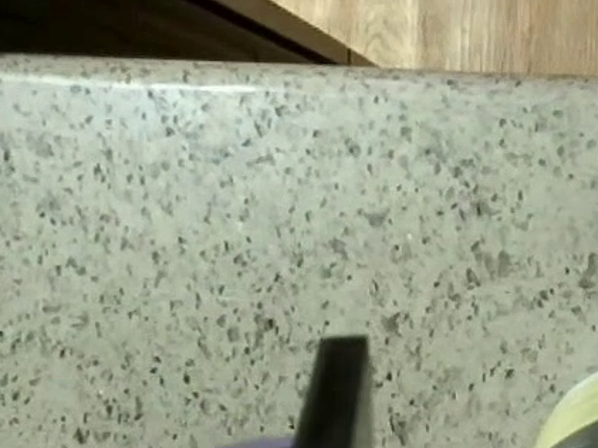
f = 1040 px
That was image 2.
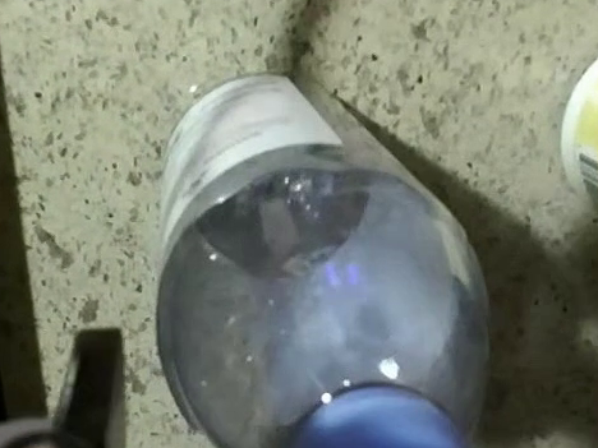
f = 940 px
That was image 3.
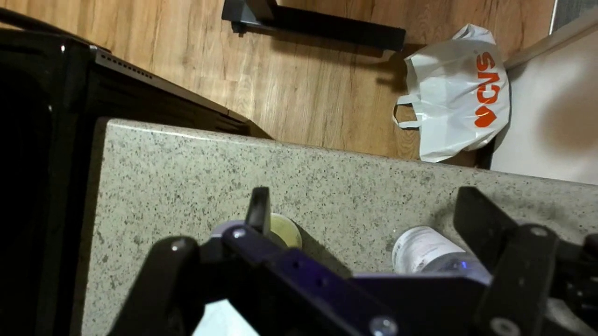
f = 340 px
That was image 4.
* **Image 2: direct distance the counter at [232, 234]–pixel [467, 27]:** 89 cm
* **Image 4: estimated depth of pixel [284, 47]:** 132 cm
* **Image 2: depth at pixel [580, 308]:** 35 cm
